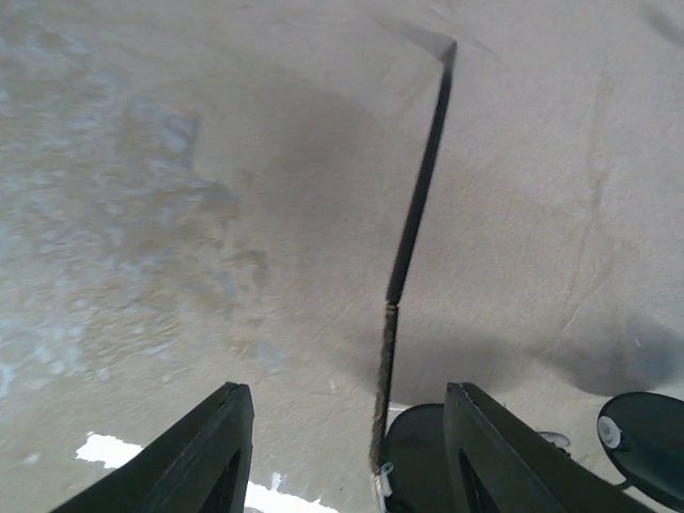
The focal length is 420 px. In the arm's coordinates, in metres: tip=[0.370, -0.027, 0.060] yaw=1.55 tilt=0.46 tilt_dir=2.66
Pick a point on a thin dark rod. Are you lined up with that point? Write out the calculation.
Thin dark rod: at (402, 261)
Spot straight below the gripper: (318, 351)
Error right in the image ≈ 0.030 m
Error up in the image ≈ 0.031 m
Image right, in the arm's axes = (cos(yaw), sin(yaw)) = (cos(1.55), sin(1.55)) = (0.021, 1.000)
Image up, in the arm's axes = (-sin(yaw), cos(yaw)) = (-1.000, 0.021)
Move = error right * image right + error up * image up = 0.030 * (0.021, 1.000) + 0.031 * (-1.000, 0.021) = (-0.030, 0.031) m
Goal = tip + move = (0.370, -0.027) + (-0.030, 0.031) = (0.340, 0.004) m
Distance to move = sqrt((-0.030)^2 + 0.031^2) = 0.043 m
Lined up (within 0.02 m)? 0.043 >= 0.02, so no
